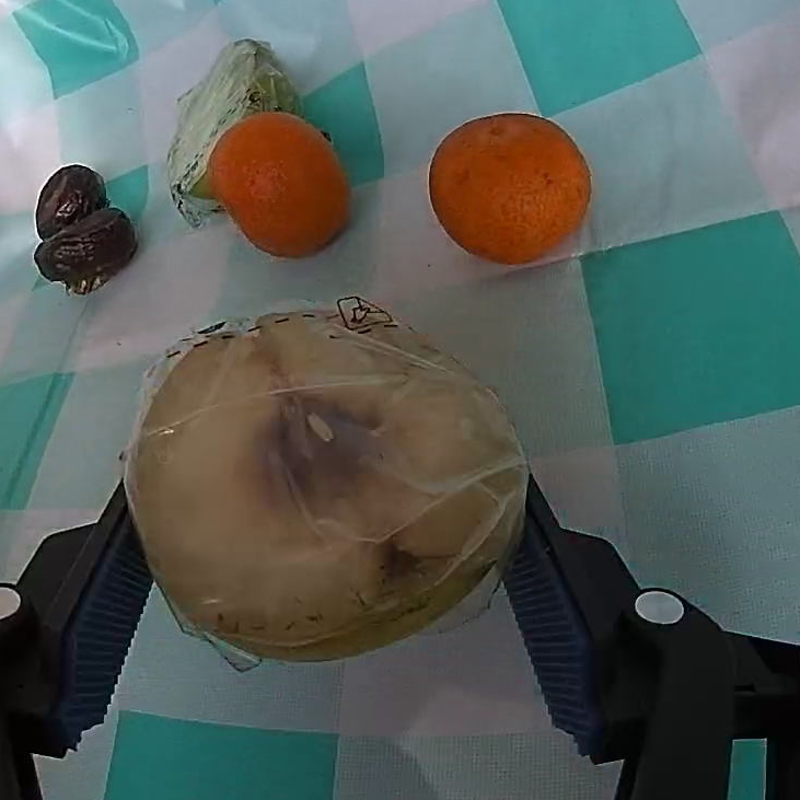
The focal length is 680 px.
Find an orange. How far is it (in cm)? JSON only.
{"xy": [508, 181], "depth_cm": 15.4}
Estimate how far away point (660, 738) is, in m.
0.05
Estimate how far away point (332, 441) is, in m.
0.10
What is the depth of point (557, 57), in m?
0.20
